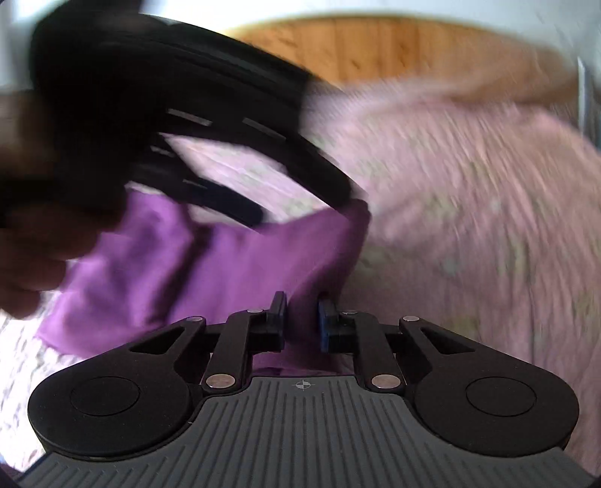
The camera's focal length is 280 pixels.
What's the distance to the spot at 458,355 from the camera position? Depth: 6 cm.
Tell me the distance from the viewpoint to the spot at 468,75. 42 cm or so.
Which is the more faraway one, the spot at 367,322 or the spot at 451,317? The spot at 451,317 is further.
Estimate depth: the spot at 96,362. Maybe 6 cm.
